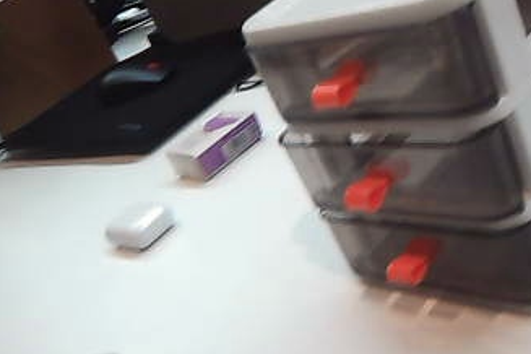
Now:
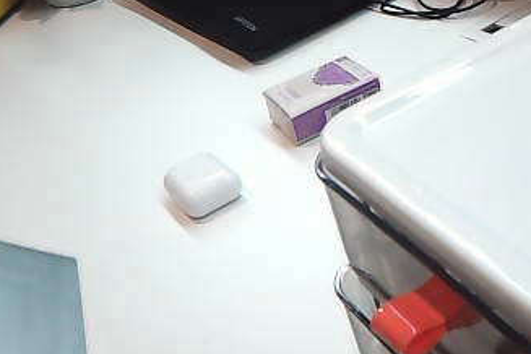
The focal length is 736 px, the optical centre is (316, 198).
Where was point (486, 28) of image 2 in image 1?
hidden
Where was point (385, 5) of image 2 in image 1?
[239, 85]
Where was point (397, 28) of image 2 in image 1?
[253, 93]
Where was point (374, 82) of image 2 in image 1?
[251, 116]
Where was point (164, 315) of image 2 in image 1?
[147, 305]
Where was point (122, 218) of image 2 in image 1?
[79, 275]
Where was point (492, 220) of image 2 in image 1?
out of view
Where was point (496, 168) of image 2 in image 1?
out of view
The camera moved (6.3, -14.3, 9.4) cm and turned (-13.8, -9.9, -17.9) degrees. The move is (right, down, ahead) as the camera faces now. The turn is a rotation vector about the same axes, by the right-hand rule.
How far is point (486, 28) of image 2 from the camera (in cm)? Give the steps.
Same point in image 1: hidden, so can't triangulate
Depth by eye ≈ 63.1 cm
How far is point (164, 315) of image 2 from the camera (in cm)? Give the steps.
Same point in image 1: (147, 305)
Lens distortion: small
With the camera's turn undone = (147, 305) rotated by (13.8, 9.9, 17.9) degrees = (279, 92)
Parallax in y = 92 - 315 = -223 px
Pixels from centre = 92 - 198 = -106 px
Depth = (focal length × move down - pixels from centre × move ahead) / parallax = (736 × (-14.3) - (-106) × 9.4) / (-223) = (-10524.8 - (-996.4)) / (-223) = -9528.4 / (-223) = 42.7 cm
